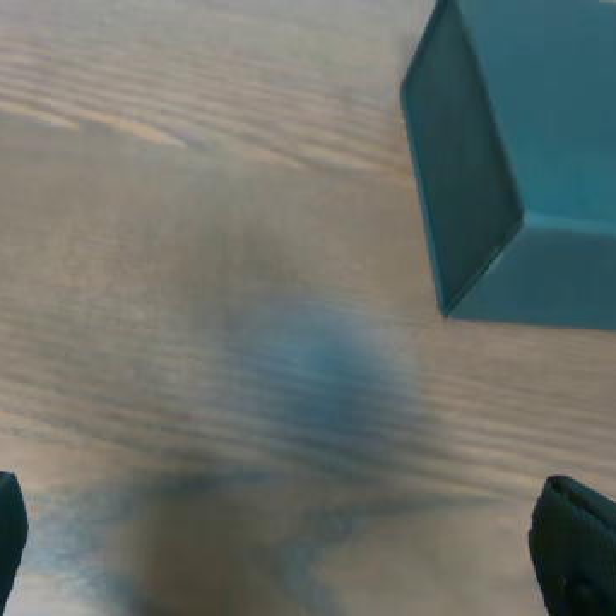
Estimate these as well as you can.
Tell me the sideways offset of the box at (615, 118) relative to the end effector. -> 16.4 cm right
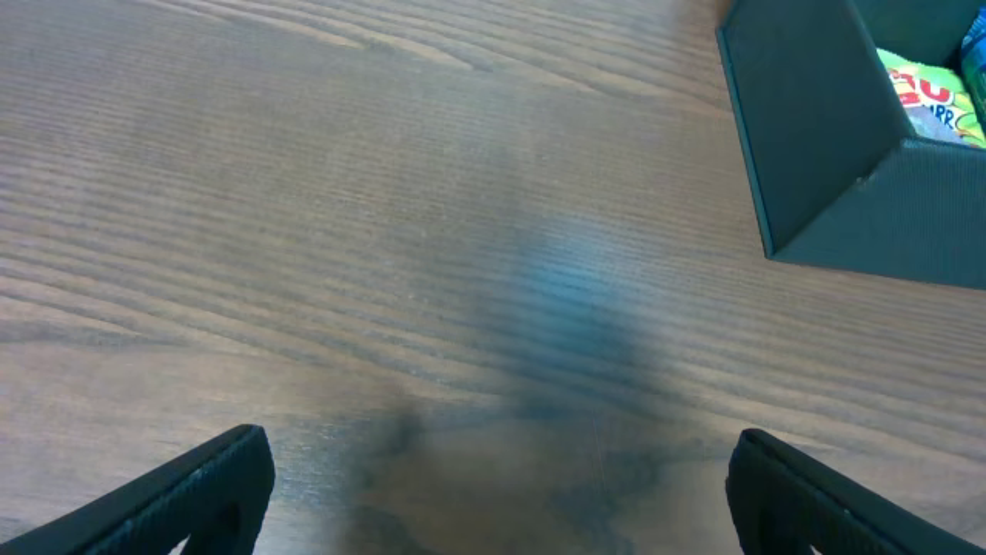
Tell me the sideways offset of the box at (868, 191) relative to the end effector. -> 14.7 cm right
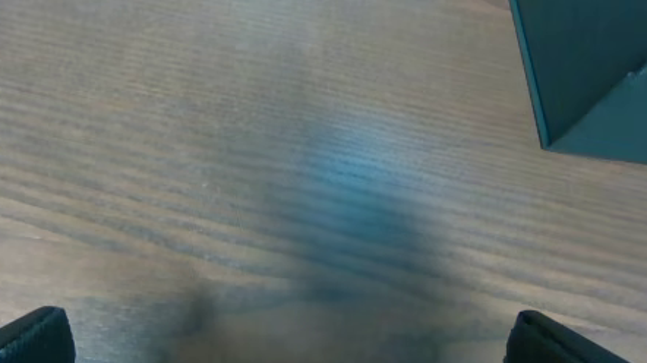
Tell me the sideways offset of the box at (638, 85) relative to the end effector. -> 14.8 cm right
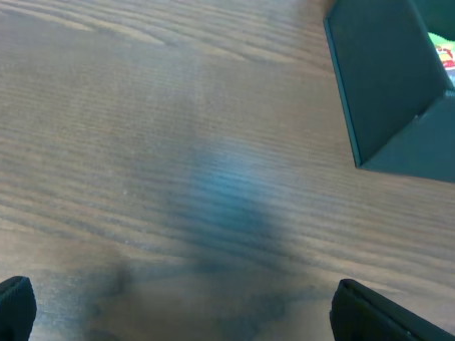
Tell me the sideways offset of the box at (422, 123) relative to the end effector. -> 14.7 cm right
